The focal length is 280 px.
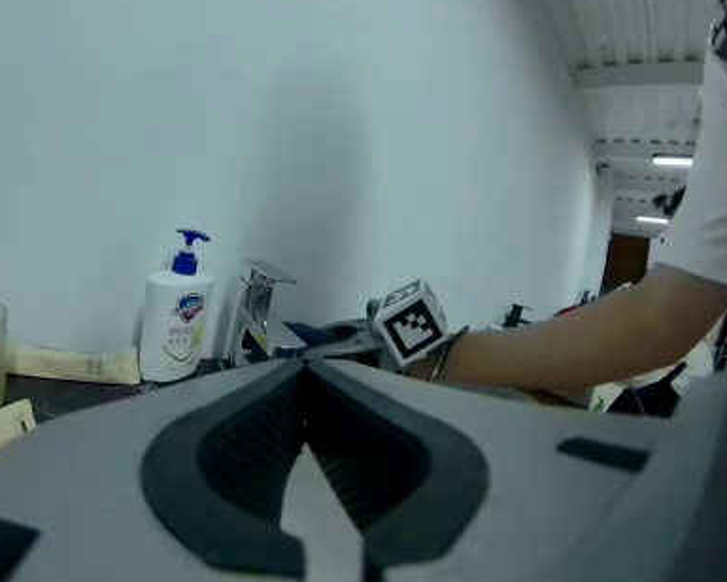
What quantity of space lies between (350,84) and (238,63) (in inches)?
8.70

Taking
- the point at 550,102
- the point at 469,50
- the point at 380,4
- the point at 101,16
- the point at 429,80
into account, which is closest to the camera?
the point at 101,16

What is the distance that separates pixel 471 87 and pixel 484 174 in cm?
27.0

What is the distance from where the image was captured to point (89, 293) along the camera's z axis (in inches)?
11.02

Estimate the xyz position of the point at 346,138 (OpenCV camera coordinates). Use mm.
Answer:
(-23, -277, 475)

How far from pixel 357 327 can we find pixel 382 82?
48.4cm

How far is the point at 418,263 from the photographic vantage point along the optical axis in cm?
72.2

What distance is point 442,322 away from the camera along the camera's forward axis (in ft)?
1.102

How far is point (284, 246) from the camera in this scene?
1.522ft

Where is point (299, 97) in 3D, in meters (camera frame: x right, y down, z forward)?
(-0.095, -0.316, 0.387)

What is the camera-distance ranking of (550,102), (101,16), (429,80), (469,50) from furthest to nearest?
(550,102)
(469,50)
(429,80)
(101,16)

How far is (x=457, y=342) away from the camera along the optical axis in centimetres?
37.3

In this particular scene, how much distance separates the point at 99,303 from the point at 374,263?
50.7 centimetres

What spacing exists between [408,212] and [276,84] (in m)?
0.402

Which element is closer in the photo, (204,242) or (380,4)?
(204,242)

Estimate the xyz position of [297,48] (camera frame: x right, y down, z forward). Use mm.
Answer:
(-93, -399, 353)

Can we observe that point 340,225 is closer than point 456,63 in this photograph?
Yes

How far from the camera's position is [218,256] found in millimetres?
393

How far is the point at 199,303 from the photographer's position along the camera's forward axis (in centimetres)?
32.9

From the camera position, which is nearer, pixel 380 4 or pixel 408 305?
pixel 408 305

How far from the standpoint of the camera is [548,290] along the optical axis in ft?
5.768

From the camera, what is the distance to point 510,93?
2.938 feet

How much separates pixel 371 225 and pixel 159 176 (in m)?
0.405
